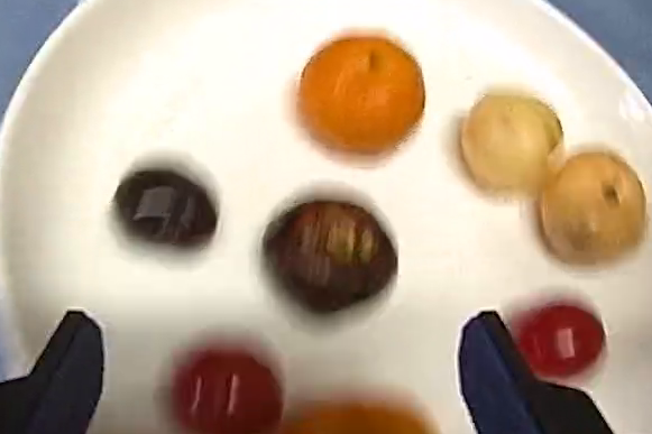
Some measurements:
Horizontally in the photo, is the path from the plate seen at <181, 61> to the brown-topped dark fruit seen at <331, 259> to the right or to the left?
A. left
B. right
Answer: B
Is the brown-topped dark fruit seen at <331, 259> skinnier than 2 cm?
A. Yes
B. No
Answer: B
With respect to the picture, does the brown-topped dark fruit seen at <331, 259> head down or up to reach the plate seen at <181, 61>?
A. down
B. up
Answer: B
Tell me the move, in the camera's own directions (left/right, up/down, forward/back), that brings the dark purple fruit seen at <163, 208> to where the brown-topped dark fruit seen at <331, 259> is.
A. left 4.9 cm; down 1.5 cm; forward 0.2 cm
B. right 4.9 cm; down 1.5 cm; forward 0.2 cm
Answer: B
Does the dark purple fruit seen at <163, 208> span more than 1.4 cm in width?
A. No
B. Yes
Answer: B
